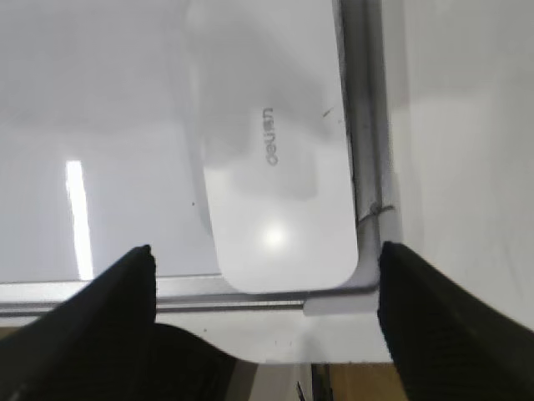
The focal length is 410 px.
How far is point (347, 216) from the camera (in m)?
0.168
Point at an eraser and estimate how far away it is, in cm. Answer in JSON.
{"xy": [275, 167], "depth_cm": 16.8}
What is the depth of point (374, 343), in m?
0.216
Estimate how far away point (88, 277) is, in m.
0.221
